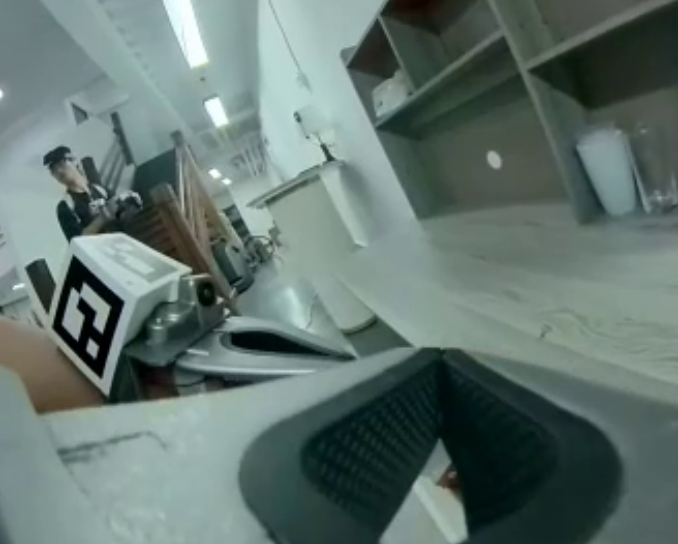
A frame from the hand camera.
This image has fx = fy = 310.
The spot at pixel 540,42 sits 32.2 cm from the camera.
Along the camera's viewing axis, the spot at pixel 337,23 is 101.0 cm out.
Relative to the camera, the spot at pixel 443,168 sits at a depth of 89.5 cm.
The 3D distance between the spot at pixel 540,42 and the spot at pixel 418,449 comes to 53.6 cm.
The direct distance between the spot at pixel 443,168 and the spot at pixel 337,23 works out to 75.1 cm.
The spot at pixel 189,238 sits 264.9 cm from the camera.
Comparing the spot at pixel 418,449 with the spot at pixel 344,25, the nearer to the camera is the spot at pixel 418,449.
